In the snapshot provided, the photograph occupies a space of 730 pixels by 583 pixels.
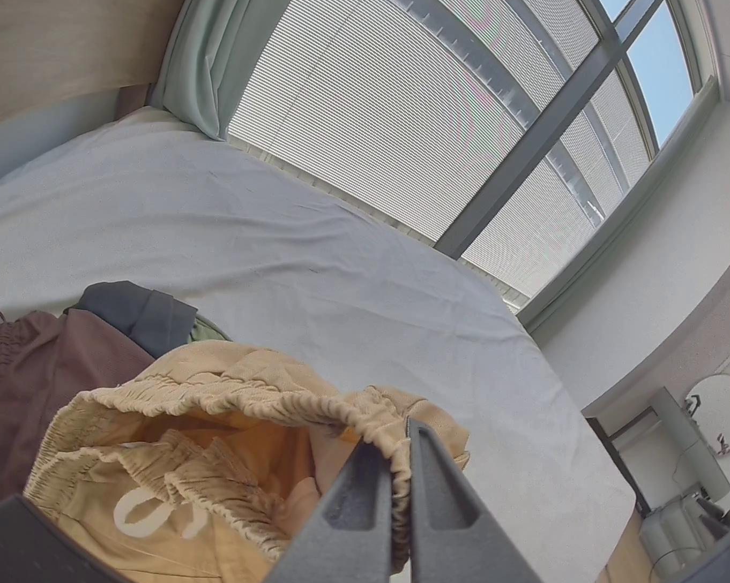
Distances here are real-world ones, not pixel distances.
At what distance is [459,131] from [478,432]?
4.218ft

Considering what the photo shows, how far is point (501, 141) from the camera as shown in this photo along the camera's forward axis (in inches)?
49.12

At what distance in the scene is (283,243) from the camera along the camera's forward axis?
65.9cm

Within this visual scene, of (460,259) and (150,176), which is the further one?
(460,259)

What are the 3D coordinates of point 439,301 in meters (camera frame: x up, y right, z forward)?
(-0.035, 0.260, 0.954)

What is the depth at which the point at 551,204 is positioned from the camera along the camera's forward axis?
145.0 cm

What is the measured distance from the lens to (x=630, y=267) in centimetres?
144.4

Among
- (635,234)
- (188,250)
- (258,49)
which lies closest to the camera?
(188,250)

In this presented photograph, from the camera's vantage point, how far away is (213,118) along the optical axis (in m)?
0.819

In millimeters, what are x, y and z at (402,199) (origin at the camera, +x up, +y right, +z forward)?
(473, 190, 1377)

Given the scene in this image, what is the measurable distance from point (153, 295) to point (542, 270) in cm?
219.4

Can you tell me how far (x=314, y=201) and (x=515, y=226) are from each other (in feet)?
4.008

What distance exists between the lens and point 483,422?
57.1 centimetres

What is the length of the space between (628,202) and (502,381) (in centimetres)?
181.6

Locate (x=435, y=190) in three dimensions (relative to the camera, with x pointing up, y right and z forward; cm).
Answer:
(53.7, 36.7, 137.9)

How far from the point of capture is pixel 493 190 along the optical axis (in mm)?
1367

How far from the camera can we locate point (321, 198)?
1057 millimetres

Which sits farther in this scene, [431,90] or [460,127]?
[460,127]

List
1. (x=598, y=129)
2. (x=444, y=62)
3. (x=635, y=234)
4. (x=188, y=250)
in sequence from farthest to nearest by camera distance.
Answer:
1. (x=635, y=234)
2. (x=598, y=129)
3. (x=444, y=62)
4. (x=188, y=250)

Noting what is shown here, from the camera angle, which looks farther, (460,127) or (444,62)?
(460,127)

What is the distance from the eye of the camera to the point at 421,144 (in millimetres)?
1193

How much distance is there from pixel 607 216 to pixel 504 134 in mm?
1101

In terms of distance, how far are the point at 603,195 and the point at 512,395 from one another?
174.8 cm
